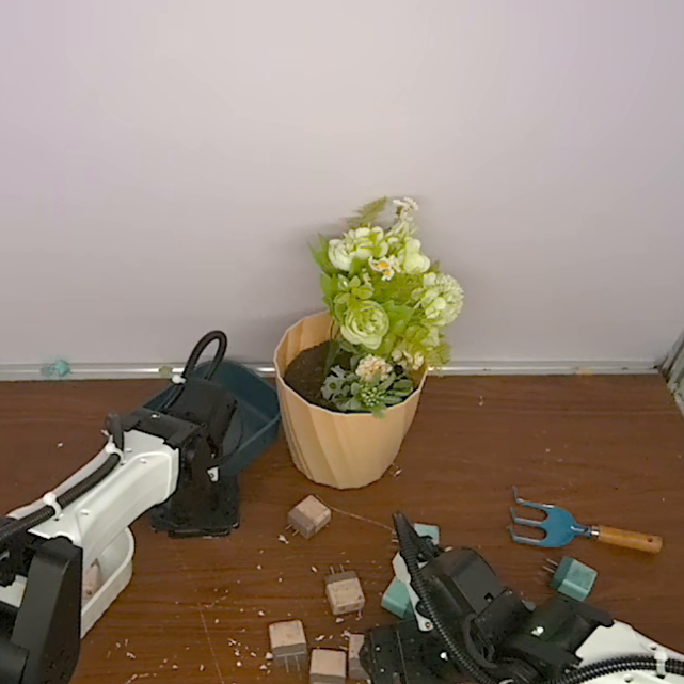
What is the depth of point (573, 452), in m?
1.134
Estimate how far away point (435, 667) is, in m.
0.733
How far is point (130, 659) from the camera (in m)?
0.932
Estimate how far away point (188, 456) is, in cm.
72.7
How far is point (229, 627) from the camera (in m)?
0.957
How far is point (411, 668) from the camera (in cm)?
74.7
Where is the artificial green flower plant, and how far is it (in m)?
(393, 308), 0.919 m
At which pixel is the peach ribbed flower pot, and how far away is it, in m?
(338, 447), 0.991 m
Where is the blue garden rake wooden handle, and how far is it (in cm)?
(561, 527), 104.7 cm
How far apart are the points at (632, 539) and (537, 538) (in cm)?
11.8
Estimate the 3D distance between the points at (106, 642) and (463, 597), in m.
0.483
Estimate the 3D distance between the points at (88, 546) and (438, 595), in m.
0.299
